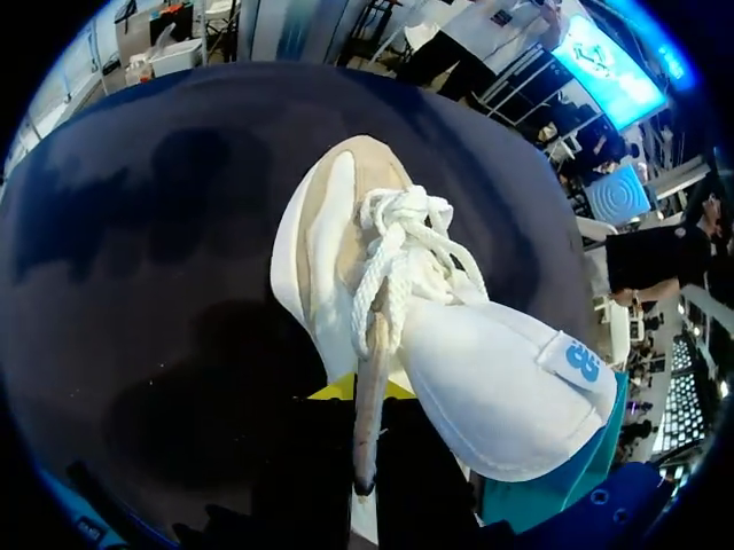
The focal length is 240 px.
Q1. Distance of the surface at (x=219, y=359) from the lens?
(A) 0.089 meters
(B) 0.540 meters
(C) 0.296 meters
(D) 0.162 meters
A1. D

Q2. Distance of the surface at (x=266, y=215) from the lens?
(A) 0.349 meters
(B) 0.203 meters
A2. B

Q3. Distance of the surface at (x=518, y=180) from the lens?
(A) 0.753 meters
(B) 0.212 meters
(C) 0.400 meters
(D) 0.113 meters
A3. C

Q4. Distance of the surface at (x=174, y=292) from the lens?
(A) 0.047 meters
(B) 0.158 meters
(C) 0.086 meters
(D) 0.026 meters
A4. B

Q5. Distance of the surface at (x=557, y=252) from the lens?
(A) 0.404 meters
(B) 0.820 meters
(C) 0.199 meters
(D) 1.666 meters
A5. A

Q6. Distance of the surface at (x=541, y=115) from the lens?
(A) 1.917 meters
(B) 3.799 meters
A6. A

